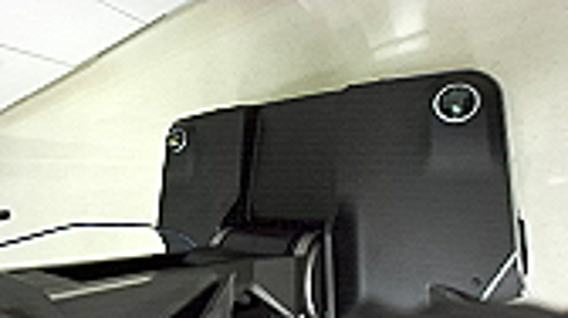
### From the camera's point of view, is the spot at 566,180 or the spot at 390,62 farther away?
Of the spot at 390,62 and the spot at 566,180, the one with the larger depth is the spot at 390,62.

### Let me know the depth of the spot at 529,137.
The scene depth at the spot at 529,137 is 59.3 cm.

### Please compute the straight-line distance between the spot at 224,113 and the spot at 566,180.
The 3D distance between the spot at 224,113 and the spot at 566,180 comes to 66.0 cm.

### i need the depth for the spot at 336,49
Looking through the camera, the spot at 336,49 is about 80.5 cm away.

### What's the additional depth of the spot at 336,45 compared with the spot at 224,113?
Relative to the camera, the spot at 336,45 is deeper than the spot at 224,113 by 17.4 cm.

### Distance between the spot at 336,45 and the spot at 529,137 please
Between the spot at 336,45 and the spot at 529,137, the distance is 47.5 cm.

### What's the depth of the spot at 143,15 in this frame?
The picture puts the spot at 143,15 at a depth of 101.1 cm.

